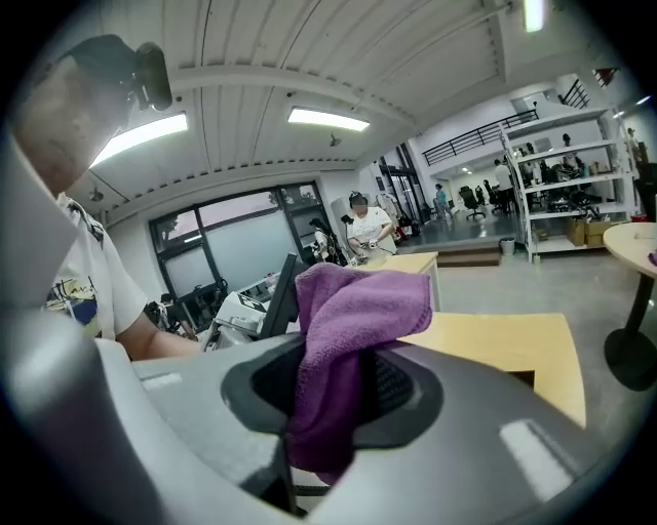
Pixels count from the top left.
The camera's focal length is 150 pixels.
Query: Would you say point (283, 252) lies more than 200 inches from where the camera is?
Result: Nope.
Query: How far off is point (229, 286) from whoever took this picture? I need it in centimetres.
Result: From where the picture was taken, point (229, 286) is about 252.9 centimetres away.
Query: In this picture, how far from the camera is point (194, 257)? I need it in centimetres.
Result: Point (194, 257) sits 222.7 centimetres from the camera.
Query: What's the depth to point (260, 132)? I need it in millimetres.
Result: Relative to the camera, point (260, 132) sits at a depth of 1690 millimetres.
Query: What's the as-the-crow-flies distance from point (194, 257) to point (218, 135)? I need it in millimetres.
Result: The vector from point (194, 257) to point (218, 135) has a length of 2012 millimetres.
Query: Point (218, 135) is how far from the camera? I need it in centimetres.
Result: From the viewpoint of this photo, point (218, 135) is 138.7 centimetres away.
